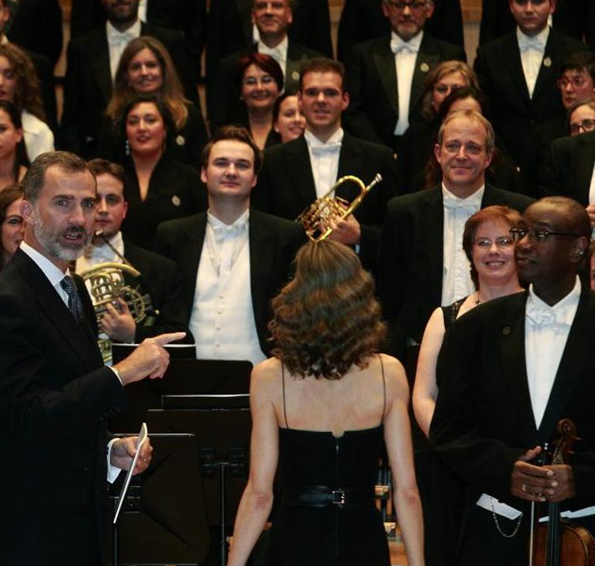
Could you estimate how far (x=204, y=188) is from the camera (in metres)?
13.6

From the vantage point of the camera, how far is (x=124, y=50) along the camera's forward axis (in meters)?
14.6

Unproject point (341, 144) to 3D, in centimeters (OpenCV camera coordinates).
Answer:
(21, -67, 1334)

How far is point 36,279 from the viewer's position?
7.36 m

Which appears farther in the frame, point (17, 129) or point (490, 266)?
point (17, 129)

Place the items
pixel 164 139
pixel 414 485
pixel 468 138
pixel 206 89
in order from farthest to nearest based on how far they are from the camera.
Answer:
pixel 206 89 → pixel 164 139 → pixel 468 138 → pixel 414 485

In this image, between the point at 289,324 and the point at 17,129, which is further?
the point at 17,129

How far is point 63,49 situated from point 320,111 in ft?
21.0

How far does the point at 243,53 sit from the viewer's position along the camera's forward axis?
15.3m

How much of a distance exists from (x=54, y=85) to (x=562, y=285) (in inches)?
336

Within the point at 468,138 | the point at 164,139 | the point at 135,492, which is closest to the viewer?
the point at 135,492

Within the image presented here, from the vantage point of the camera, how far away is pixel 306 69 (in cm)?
1365

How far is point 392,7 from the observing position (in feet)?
51.5

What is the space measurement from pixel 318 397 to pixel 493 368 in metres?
1.08

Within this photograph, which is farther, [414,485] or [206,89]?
[206,89]

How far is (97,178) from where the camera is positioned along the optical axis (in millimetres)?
12271

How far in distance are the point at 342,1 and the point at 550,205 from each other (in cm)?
1133

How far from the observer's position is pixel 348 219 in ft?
40.4

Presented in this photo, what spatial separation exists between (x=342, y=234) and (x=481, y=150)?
2.98 ft

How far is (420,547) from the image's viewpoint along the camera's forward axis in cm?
755

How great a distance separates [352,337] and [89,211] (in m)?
0.82

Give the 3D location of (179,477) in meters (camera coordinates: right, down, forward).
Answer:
(-0.39, 0.64, 9.14)

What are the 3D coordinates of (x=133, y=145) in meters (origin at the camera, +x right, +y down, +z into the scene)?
(-0.81, -0.67, 13.68)
